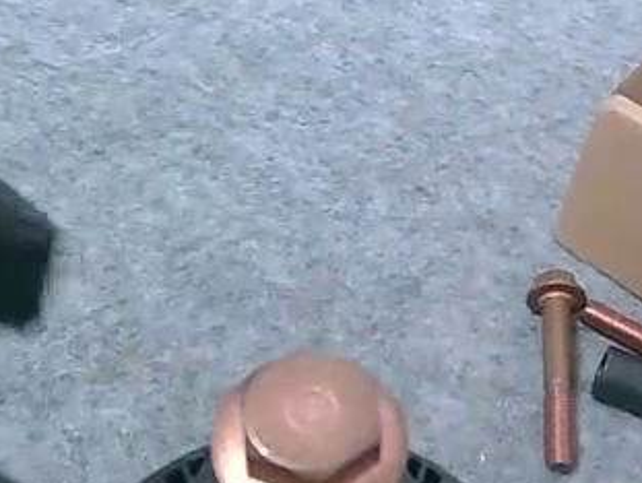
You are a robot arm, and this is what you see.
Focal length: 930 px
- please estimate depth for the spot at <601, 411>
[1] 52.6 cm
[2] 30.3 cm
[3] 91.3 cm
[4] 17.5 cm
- 2
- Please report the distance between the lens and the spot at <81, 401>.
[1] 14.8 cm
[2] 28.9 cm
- 2
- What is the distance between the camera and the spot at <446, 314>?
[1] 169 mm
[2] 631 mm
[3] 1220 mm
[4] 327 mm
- 4
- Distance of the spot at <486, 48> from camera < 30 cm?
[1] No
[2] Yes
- 1
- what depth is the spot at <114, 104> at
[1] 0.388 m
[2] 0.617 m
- 1
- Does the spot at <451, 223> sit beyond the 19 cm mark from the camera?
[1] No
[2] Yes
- 2
